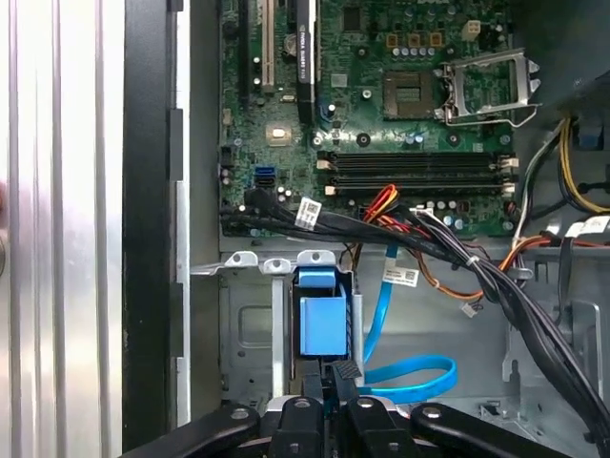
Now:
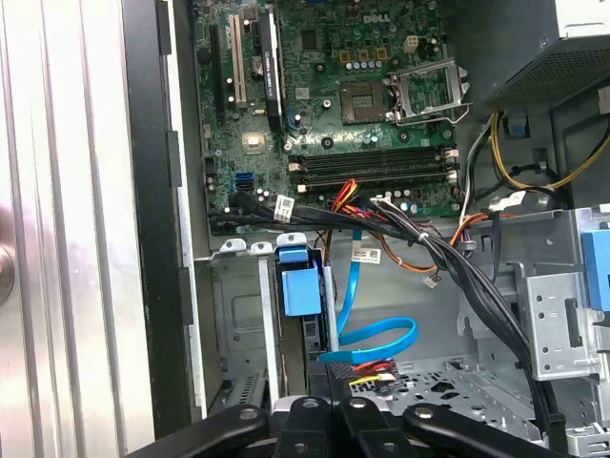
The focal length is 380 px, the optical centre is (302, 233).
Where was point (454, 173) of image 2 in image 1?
[511, 186]
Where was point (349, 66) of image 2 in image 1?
[396, 52]
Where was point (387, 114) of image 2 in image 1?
[436, 112]
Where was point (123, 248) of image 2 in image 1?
hidden
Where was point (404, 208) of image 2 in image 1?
[448, 223]
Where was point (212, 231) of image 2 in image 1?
[223, 230]
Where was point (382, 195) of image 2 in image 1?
[423, 205]
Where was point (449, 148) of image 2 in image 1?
[506, 156]
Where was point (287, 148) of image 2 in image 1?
[316, 142]
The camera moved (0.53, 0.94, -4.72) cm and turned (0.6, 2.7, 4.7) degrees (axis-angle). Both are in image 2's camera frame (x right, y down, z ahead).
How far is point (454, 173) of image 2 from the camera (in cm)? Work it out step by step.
Match in image 1: (511, 186)
Lens distortion: small
Corrected for the turn = (511, 186) rotated by (-0.6, -2.7, -4.7) degrees = (484, 175)
Disparity in x = 484 − 454 = 30 px
Pixels from centre = 484 − 302 = 182 px
Depth = (focal length × move right − pixels from centre × move ahead) / disparity = (380 × 0.53 − 182 × (-4.72)) / 30 = (201.4 − (-859.04)) / 30 = 1060.44 / 30 = 35.3 cm
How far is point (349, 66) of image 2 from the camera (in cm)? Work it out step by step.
Match in image 1: (396, 52)
Lens distortion: small
Corrected for the turn = (396, 52) rotated by (-0.6, -2.7, -4.7) degrees = (362, 52)
Disparity in y = 52 − 66 = -14 px
Pixels from centre = 52 − 233 = -181 px
Depth = (focal length × move down − pixels from centre × move ahead) / disparity = (380 × 0.94 − (-181) × (-4.72)) / (-14) = (357.2 − 854.32) / (-14) = -497.12 / (-14) = 35.5 cm
